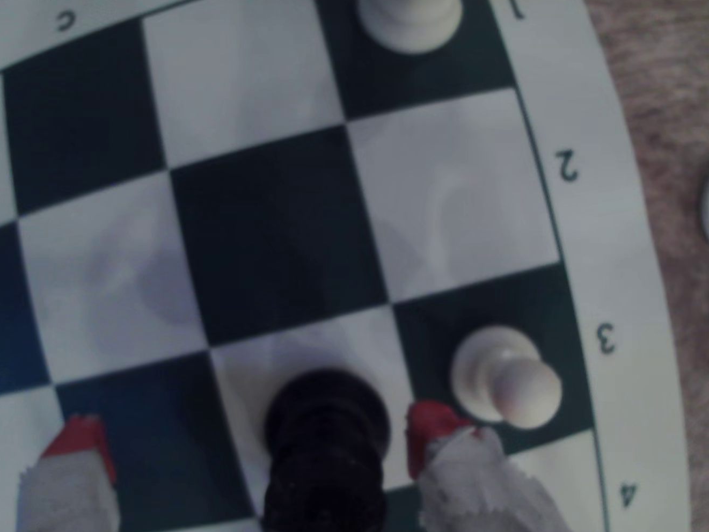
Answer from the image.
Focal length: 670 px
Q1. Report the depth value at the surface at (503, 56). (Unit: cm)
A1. roughly 13 cm

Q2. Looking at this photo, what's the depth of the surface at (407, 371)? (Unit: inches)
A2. roughly 5 in

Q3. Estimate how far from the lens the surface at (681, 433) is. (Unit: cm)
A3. roughly 13 cm

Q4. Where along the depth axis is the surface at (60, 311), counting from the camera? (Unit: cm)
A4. roughly 13 cm

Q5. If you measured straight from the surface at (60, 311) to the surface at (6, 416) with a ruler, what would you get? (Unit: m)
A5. roughly 0.03 m

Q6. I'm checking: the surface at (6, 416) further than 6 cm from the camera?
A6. yes

